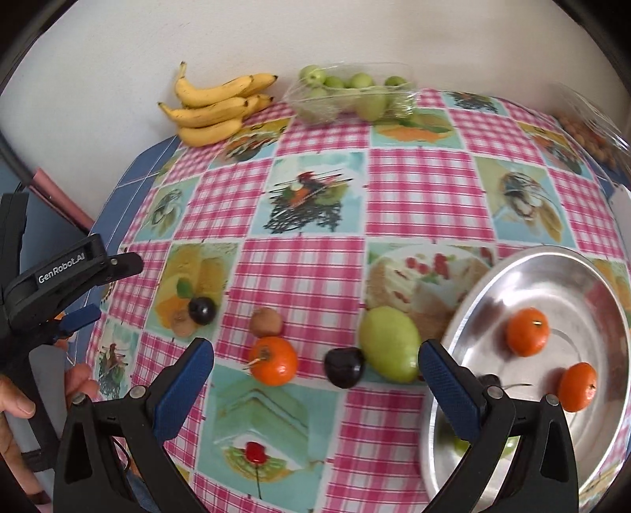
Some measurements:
estimated 3D distance, the spot at pixel <497, 247> to the tabletop located at <426, 190> (m): 0.09
Euclidean the spot at pixel <109, 289>–the steel bowl located at <465, 316> (m): 0.47
closer to camera (the steel bowl located at <465, 316> vs the tabletop located at <426, 190>): steel bowl
nearer item, the green fruit located at <389, 345> vs the spot at pixel <487, 228>: green fruit located at <389, 345>
